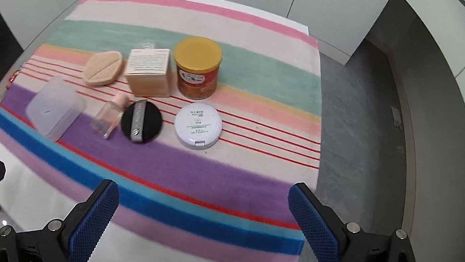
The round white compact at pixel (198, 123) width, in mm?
56 mm

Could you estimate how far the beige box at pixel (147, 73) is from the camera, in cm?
22.8 cm

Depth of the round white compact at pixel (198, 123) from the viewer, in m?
0.240 m

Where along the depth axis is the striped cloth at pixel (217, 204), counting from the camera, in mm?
215 mm

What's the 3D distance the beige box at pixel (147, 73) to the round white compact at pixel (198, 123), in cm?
8.5 cm

